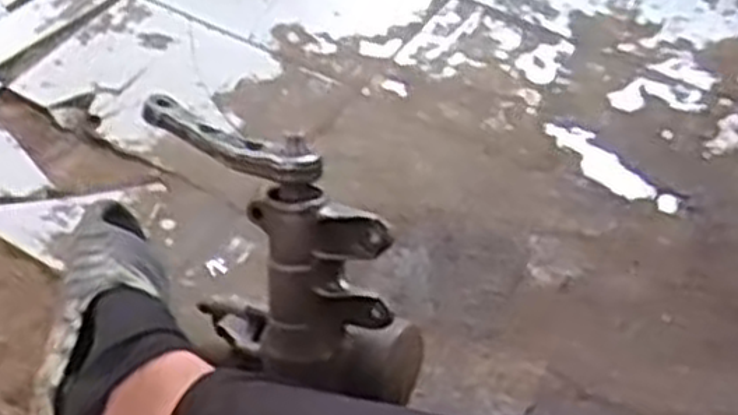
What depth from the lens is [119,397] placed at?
86.2cm

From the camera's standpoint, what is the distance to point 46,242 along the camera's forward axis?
1112 millimetres

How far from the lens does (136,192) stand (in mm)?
1159

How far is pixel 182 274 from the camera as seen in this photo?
112.0 centimetres

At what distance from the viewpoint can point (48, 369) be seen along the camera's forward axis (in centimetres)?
92.2

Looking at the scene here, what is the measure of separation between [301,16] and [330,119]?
190mm

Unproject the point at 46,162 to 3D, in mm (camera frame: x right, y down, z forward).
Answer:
(-379, -53, 1185)

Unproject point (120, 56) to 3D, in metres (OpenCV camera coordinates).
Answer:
(-0.322, -0.196, 1.311)

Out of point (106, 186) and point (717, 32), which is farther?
point (717, 32)

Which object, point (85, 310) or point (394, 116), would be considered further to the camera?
point (394, 116)

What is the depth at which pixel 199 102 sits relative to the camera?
49.97 inches

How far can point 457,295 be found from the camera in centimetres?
109.0

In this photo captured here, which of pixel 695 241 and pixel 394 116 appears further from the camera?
pixel 394 116

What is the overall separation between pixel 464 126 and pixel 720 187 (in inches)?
11.89

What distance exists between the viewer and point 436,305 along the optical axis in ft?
3.514

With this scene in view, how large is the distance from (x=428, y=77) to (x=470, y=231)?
0.259m

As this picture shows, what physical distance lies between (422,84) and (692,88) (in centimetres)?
33.0

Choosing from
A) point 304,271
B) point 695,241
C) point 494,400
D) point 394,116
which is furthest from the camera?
point 394,116

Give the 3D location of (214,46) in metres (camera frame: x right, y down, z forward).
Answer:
(-0.202, -0.210, 1.324)

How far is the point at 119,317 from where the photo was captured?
934 millimetres

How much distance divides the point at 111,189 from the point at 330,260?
0.415 m

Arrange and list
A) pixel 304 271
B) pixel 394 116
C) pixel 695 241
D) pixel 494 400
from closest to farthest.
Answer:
pixel 304 271 < pixel 494 400 < pixel 695 241 < pixel 394 116

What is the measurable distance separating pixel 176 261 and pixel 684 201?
0.573m
